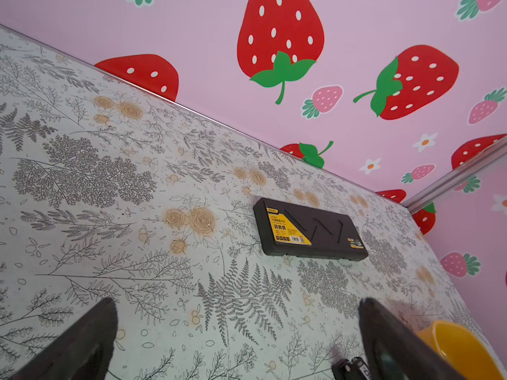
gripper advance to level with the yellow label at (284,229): 0.26 metres.
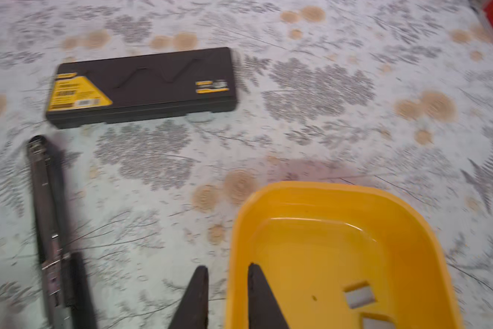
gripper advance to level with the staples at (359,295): 0.08 metres.
